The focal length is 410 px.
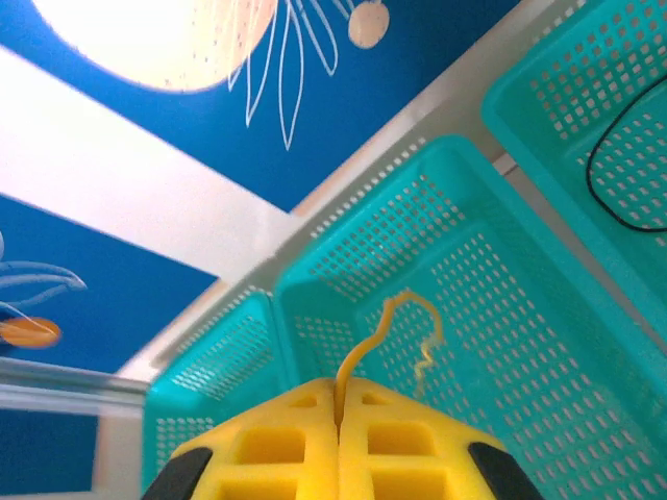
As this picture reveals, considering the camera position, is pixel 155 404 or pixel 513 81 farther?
pixel 155 404

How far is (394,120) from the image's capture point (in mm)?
406

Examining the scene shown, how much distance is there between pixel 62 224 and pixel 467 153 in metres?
0.382

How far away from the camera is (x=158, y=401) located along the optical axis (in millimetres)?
556

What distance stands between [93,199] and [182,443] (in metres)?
0.347

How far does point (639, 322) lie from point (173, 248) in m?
0.421

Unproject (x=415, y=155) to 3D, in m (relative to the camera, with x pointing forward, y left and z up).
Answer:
(0.395, -0.078, 0.090)

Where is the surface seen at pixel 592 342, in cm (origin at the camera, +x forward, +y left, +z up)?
(31.3, -19.9, -7.2)

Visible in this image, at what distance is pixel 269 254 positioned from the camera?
49.9 cm

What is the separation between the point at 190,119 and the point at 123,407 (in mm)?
470

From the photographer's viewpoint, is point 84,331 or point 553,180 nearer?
point 553,180

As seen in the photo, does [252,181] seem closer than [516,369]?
No

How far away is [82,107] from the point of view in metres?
0.317

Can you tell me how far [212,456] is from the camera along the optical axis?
61 mm

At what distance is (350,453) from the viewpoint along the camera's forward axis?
62mm

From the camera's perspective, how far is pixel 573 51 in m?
0.343

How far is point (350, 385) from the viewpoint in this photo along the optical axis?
0.283 ft
